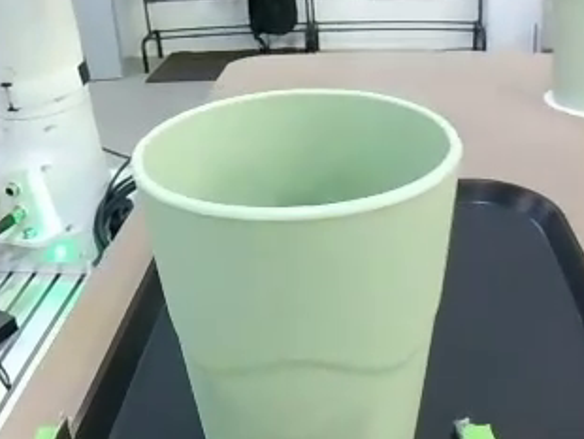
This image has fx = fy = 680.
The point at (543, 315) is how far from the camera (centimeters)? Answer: around 36.4cm
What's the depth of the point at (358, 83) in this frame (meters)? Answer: around 0.744m
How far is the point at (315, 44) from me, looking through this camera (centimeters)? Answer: around 403.0cm
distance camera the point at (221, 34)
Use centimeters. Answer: around 414.0cm
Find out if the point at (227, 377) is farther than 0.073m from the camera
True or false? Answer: true
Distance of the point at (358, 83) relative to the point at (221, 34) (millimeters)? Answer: around 3577mm
